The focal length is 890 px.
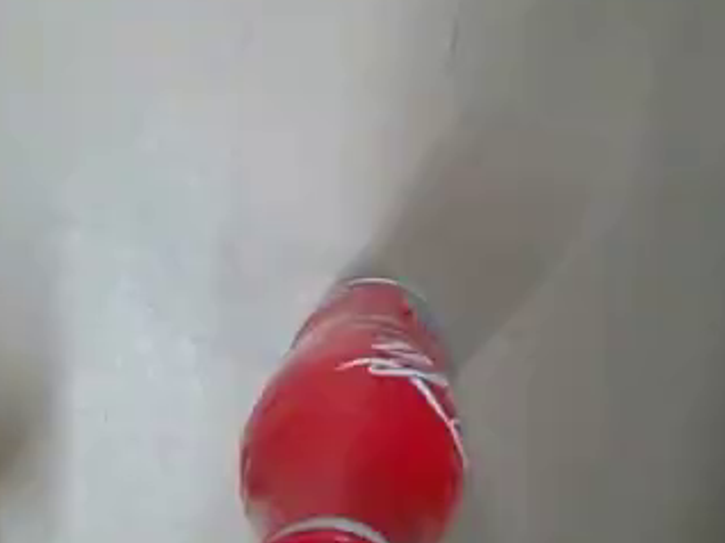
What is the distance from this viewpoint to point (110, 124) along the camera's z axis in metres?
0.30

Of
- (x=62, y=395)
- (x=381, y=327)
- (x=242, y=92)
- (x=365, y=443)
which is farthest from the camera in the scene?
(x=62, y=395)

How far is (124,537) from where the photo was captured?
1.072 feet

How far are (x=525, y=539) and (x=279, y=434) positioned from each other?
16.6 cm

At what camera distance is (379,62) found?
29.3 centimetres

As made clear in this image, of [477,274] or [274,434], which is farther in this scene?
[477,274]

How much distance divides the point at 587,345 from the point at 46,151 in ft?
0.65

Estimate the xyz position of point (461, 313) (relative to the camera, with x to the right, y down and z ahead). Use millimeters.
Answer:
(34, 15, 304)

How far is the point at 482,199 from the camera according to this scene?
0.30 meters

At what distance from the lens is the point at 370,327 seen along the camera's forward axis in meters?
0.23

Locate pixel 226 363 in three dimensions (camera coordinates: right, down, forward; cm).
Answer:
(-4.8, 3.3, 31.3)

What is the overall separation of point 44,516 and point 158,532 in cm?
4.4

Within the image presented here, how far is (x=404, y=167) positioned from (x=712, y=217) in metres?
0.10

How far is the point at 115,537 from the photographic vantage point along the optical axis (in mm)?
327

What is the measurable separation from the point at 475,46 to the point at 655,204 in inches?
3.11

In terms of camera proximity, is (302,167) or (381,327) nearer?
(381,327)

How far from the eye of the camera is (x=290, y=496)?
164 millimetres

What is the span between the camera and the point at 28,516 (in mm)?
328

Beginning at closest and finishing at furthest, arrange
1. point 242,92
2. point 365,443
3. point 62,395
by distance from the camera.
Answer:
point 365,443
point 242,92
point 62,395

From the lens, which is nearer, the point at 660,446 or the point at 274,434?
the point at 274,434

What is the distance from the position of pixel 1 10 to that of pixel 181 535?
19.3 centimetres

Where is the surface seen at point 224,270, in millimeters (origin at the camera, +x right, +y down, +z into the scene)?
(-48, 0, 308)

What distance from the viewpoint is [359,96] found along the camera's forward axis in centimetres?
29.6
